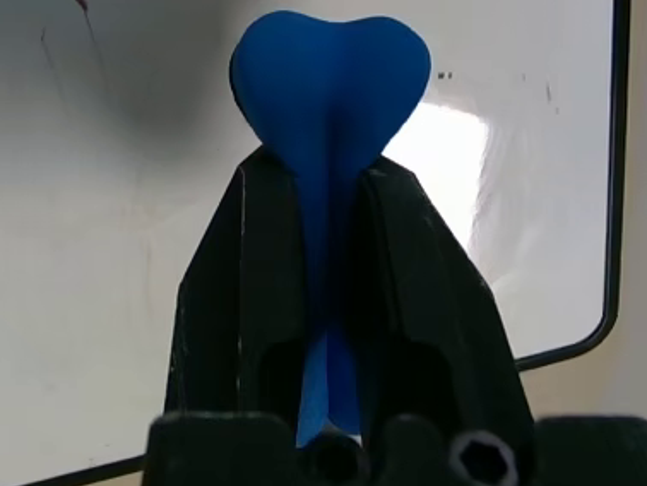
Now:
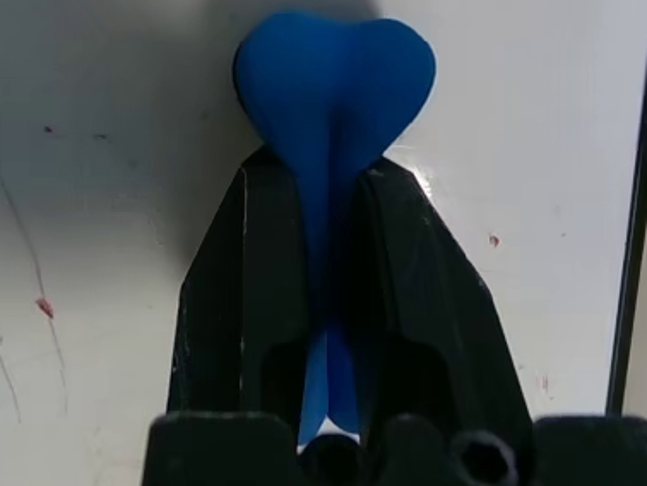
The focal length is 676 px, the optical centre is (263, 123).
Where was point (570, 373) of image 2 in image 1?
[548, 81]
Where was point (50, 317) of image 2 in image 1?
[81, 8]
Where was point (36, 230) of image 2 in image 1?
out of view
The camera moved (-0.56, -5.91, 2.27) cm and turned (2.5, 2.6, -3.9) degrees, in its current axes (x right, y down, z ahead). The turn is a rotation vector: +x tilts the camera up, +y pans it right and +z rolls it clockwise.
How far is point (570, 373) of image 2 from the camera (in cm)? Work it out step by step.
In image 1: (548, 81)
Lens distortion: small
With the camera's turn undone = (548, 81) rotated by (-2.5, -2.6, 3.9) degrees = (513, 129)
Parallax in y = 129 − 373 = -244 px
Pixels from centre = 129 − 123 = 6 px
Depth = (focal length × move down − pixels from centre × move ahead) / parallax = (676 × (-5.91) − 6 × 2.27) / (-244) = (-3995.16 − 13.62) / (-244) = -4008.78 / (-244) = 16.4 cm
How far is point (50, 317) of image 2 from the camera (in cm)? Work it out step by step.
In image 1: (81, 8)
Lens distortion: small
With the camera's turn undone = (81, 8) rotated by (-2.5, -2.6, 3.9) degrees = (56, 24)
Parallax in y = 24 − 317 = -293 px
Pixels from centre = 24 − 123 = -99 px
Depth = (focal length × move down − pixels from centre × move ahead) / parallax = (676 × (-5.91) − (-99) × 2.27) / (-293) = (-3995.16 − (-224.73)) / (-293) = -3770.43 / (-293) = 12.9 cm
